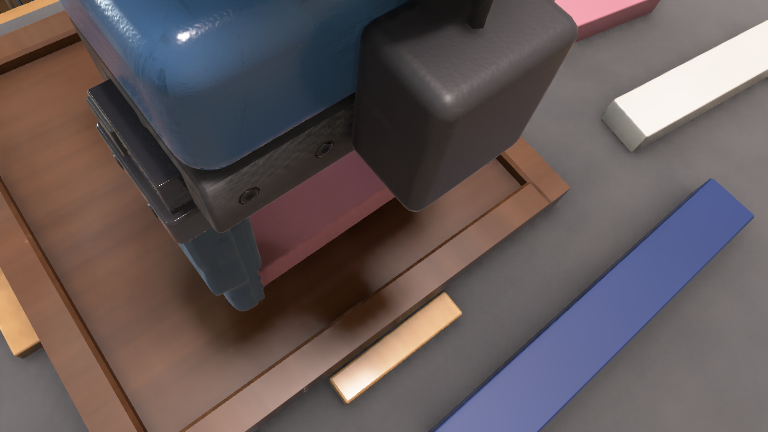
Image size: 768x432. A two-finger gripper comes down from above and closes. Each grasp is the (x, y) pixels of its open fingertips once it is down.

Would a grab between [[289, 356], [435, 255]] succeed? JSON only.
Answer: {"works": false, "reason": "misses"}

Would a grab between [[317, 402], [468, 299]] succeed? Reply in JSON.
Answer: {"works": true}

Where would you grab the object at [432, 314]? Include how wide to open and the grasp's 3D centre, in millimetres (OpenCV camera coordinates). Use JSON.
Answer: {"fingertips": [[371, 313], [424, 382]], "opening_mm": 35, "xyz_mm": [5, 54, 225]}

